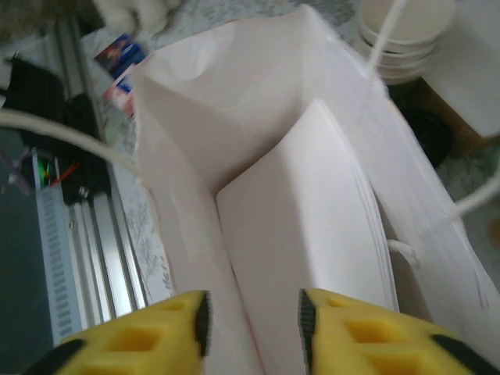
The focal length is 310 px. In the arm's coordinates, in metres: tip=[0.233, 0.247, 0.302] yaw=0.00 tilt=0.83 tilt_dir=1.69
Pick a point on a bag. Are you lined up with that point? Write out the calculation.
Bag: pixel (180, 117)
Going straight down, the gripper lands at: (285, 309)
Offset right in the picture ≈ -0.056 m
Offset up in the picture ≈ 0.117 m
Picture right, in the arm's axes = (cos(yaw), sin(yaw)) = (cos(0.00), sin(0.00)) = (1.000, 0.000)
Picture up, in the arm's axes = (-sin(yaw), cos(yaw)) = (0.000, 1.000)
Move = offset right × picture right + offset up × picture up = -0.056 × (1.000, 0.000) + 0.117 × (0.000, 1.000) = (-0.056, 0.117) m
New position = tip + move = (0.233, 0.247) + (-0.056, 0.117) = (0.177, 0.364) m
Distance to move = √((-0.056)² + 0.117²) = 0.130 m
Lined up (within 0.02 m)? 0.130 ≥ 0.02, so no
